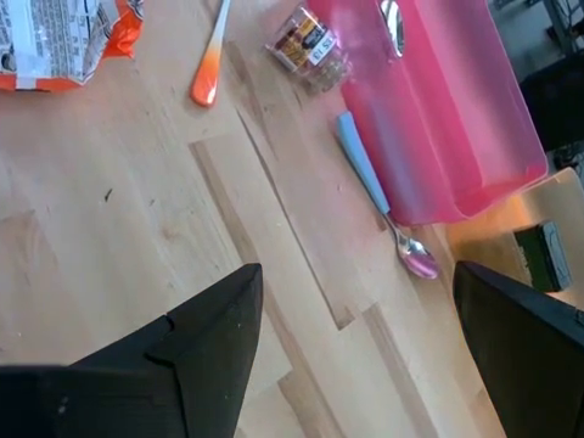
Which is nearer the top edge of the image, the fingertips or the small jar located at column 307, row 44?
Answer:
The small jar located at column 307, row 44 is nearer the top of the image than the fingertips.
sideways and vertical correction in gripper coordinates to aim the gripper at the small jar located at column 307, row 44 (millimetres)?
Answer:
Move 27mm to the left and 71mm up.
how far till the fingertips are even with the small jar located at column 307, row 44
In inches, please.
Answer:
About 8in, forward only.
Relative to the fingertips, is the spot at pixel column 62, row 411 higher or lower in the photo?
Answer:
The spot at pixel column 62, row 411 is lower in the photo.
